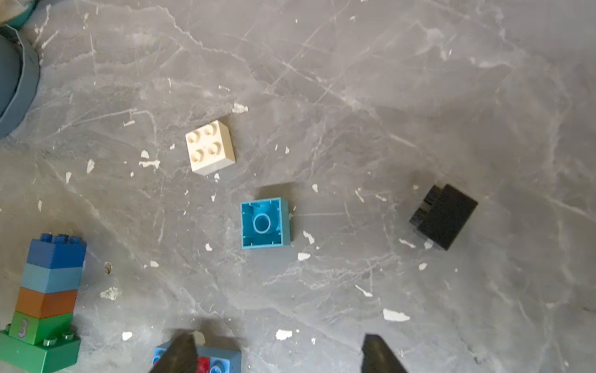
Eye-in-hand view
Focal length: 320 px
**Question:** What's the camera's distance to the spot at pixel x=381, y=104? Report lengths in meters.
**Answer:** Depth: 0.250 m.

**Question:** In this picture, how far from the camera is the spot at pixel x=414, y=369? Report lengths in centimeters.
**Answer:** 21.9 cm from the camera.

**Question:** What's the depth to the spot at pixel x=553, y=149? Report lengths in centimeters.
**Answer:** About 22.1 cm.

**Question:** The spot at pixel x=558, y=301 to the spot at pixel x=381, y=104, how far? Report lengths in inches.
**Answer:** 6.2 in or so.

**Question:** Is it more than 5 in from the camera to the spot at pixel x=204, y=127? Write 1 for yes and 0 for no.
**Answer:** 1

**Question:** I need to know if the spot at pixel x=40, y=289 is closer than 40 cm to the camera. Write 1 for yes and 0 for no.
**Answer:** 1

